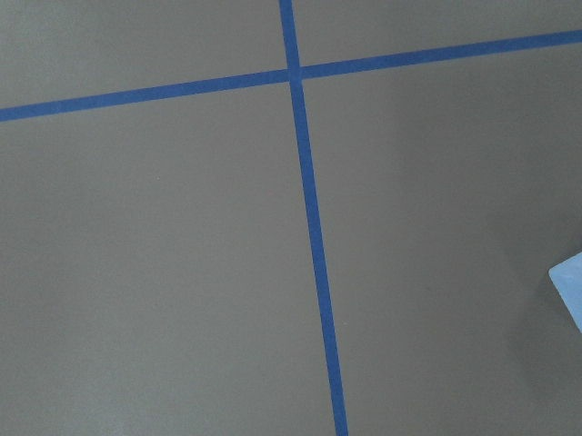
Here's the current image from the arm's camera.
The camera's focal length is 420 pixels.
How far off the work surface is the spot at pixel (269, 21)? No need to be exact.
0 centimeters
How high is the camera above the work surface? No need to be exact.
34 centimeters
